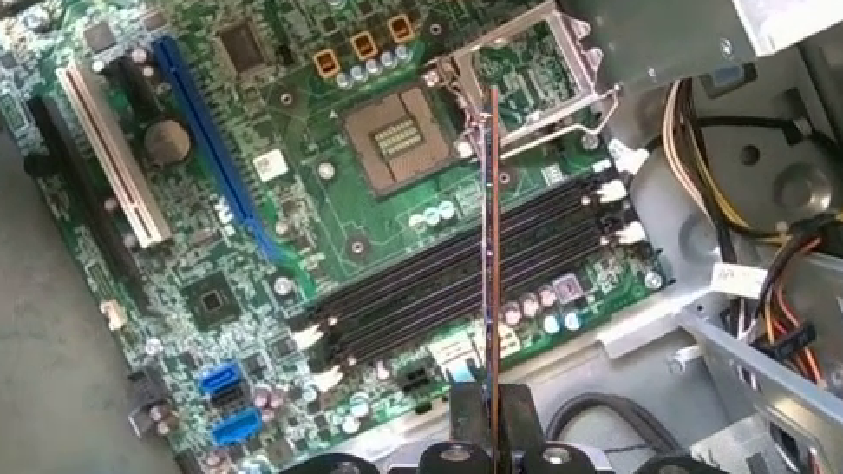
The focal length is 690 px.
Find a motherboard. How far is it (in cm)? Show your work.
Position in the image: (243, 125)
Endpoints: (82, 266), (587, 47)
Size in pixels = √((587 - 82)² + (266 - 47)²) = 550 px
Actual size ≈ 24.7 cm
Depth = focal length · actual size / size in pixels = 690 · 24.7 / 550 = 31.0 cm
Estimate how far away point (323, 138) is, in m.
0.313
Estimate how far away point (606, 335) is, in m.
0.331
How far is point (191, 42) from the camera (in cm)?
30.9
